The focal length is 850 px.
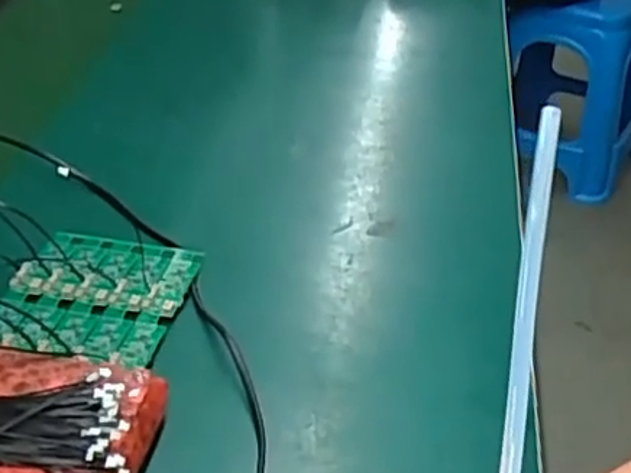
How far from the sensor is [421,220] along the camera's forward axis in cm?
70.9

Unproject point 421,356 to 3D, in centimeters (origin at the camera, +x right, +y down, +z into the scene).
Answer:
(7.6, 8.4, 58.4)

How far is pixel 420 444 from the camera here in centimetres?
52.5

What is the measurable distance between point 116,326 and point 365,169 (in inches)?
11.03

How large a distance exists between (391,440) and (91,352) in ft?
0.679

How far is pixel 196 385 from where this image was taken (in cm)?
56.4

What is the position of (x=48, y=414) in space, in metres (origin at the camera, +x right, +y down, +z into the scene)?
(-0.142, 0.096, 0.472)

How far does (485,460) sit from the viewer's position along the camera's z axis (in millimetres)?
515

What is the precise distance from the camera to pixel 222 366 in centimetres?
57.5

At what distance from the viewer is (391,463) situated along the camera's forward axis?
51.4 cm

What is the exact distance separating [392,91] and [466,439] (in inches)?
17.62

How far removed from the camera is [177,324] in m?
0.601

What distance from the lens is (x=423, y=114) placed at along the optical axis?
33.47 inches

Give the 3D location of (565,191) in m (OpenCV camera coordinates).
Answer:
(0.587, -0.105, 1.929)

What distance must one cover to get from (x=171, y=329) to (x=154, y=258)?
2.95 inches

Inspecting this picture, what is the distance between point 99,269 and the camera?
2.067 ft
